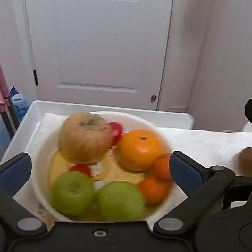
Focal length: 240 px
Before the grasp: does the brownish apple at <84, 137> fit within a 140 millimetres grip aperture? Return JSON.
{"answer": true}

In this image, which is closer: the brownish apple at <84, 137> or the white table at <180, 118>? Return JSON.
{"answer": "brownish apple"}

